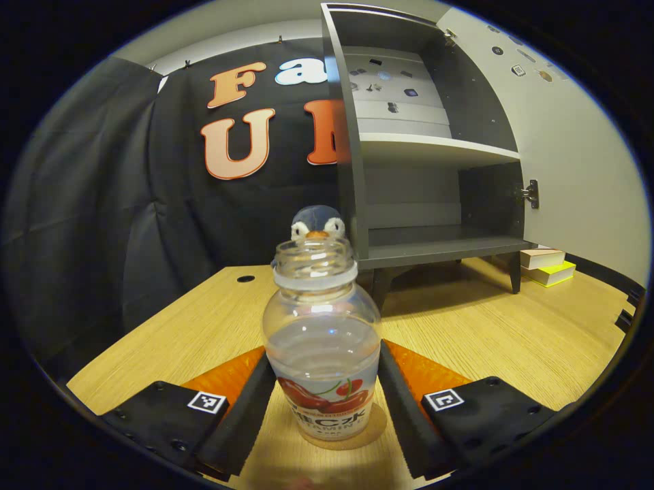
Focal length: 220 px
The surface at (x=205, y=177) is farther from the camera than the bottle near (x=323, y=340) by 0.669 m.
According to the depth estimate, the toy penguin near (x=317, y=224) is 0.389 m from the camera.
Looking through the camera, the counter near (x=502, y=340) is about 0.228 m away.
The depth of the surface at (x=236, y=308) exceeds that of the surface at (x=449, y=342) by 0.198 m.
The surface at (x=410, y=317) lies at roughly 0.367 m from the camera.
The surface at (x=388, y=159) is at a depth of 0.441 m.
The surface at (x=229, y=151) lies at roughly 0.734 m from the camera.
